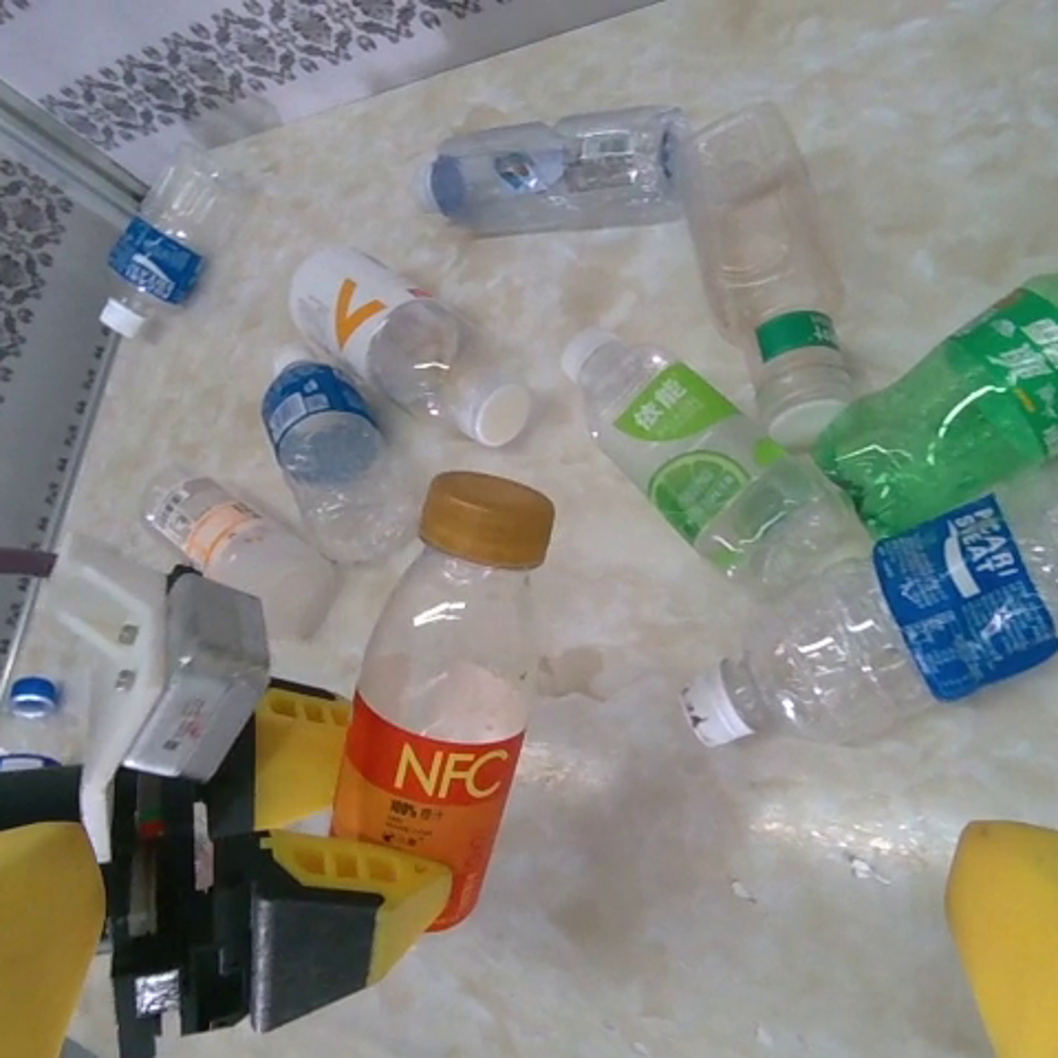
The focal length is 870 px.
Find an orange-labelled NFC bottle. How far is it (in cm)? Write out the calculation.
Pixel: (450, 739)
Edge pixels: (410, 849), (492, 477)
Span in the image = √((492 - 410)² + (849 - 477)²) = 381 px
True span ≈ 11.9 cm
Distance from the camera = focal length × true span / span in the image = 870 × 11.9 / 381 = 27.2 cm
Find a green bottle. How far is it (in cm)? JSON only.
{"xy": [973, 395], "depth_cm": 31.9}
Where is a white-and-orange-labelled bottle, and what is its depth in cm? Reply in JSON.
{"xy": [369, 316], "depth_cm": 49.8}
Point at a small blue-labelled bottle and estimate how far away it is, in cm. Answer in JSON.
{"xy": [318, 430], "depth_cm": 51.7}
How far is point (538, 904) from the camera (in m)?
0.41
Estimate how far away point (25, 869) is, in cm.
8.0
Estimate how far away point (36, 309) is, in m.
0.81
